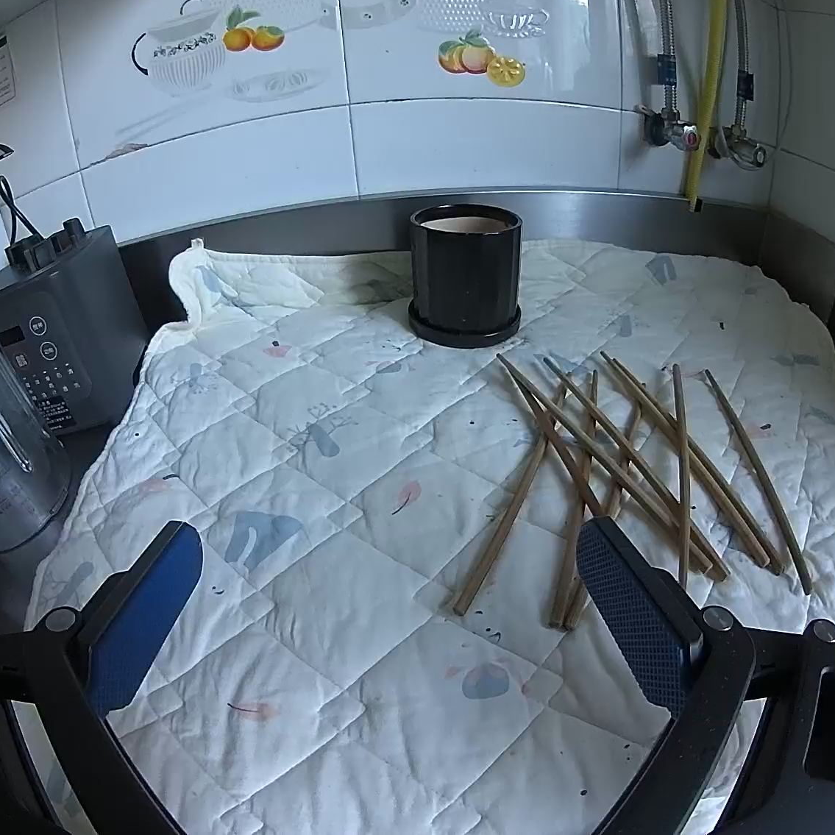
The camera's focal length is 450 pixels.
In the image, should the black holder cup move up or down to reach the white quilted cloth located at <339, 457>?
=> Down
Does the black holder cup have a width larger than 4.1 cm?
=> Yes
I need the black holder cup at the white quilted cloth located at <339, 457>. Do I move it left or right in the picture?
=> Left
